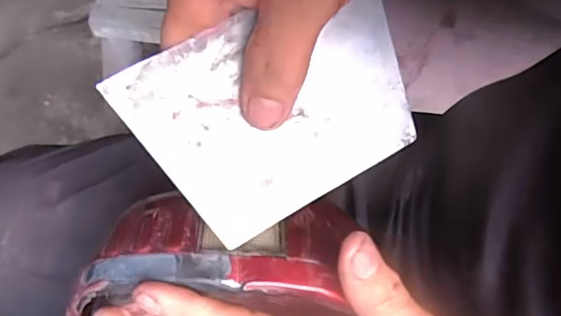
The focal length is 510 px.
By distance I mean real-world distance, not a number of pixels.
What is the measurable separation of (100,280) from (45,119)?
0.78m

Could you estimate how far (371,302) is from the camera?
21.6cm

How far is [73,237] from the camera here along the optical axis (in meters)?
0.36

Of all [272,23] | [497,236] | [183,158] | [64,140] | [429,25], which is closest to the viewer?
[272,23]

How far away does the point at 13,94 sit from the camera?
0.94m

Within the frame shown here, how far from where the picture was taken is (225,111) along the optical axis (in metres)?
0.21

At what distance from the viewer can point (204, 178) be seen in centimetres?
21.7

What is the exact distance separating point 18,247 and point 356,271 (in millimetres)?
261

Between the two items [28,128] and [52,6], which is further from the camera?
[52,6]

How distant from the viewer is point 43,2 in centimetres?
105.4

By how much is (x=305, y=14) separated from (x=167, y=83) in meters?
0.06

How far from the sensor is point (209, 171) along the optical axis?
8.53 inches

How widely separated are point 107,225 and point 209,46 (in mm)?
210

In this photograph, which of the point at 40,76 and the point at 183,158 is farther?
the point at 40,76

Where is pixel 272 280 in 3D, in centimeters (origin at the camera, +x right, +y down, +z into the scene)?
(-0.3, 5.3, 22.5)

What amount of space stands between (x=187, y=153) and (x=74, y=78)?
83.4 centimetres

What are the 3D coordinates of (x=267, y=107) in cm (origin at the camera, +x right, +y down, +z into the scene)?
(-0.5, -2.0, 20.5)

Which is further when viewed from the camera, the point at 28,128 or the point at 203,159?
the point at 28,128

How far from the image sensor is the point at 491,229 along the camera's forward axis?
29.8cm

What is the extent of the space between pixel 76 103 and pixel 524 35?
2.955 ft

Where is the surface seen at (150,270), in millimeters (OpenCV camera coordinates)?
(-56, 49, 225)

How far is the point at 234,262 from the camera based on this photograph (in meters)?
0.23

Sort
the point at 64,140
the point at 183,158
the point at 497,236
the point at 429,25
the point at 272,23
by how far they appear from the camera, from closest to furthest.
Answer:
1. the point at 272,23
2. the point at 183,158
3. the point at 497,236
4. the point at 64,140
5. the point at 429,25
